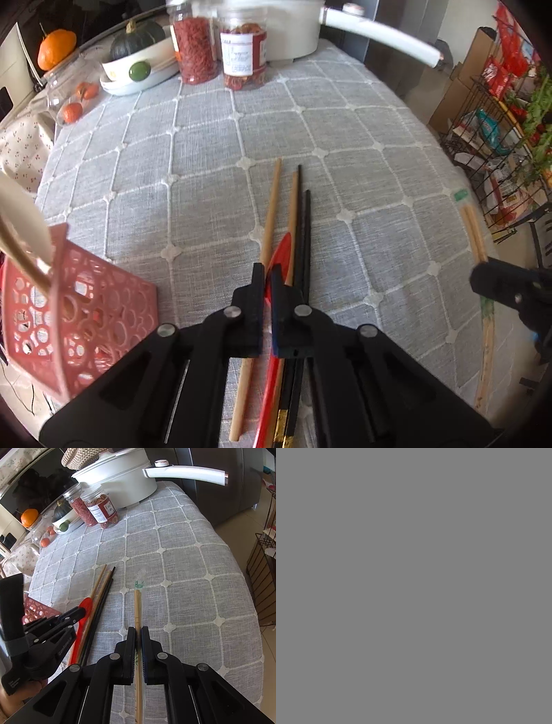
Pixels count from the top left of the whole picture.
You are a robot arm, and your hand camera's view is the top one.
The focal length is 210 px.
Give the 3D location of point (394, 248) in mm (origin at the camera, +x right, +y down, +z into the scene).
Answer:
(107, 27, 152)

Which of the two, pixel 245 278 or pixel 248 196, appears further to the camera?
pixel 248 196

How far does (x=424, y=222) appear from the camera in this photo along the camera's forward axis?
161 millimetres

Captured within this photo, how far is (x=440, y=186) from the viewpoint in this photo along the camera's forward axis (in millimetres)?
179

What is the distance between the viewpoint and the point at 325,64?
277mm

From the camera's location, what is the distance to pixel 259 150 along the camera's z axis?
194mm

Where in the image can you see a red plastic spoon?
(280, 255)

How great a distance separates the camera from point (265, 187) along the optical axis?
17.7 centimetres

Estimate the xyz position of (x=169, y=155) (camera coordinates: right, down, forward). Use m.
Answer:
(-0.098, -0.062, 0.193)

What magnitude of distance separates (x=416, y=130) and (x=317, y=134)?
0.500 ft

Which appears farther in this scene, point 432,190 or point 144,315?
point 432,190

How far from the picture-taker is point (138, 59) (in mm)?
189

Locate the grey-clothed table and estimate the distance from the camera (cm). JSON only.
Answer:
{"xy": [345, 138], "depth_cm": 20.4}

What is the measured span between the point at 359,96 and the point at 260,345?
0.304m

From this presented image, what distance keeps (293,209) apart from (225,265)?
68 millimetres

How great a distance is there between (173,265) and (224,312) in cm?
8.9

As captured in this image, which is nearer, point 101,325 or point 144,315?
point 101,325

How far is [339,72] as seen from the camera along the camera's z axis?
26.9 cm

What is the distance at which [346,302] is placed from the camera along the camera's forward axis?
136 millimetres
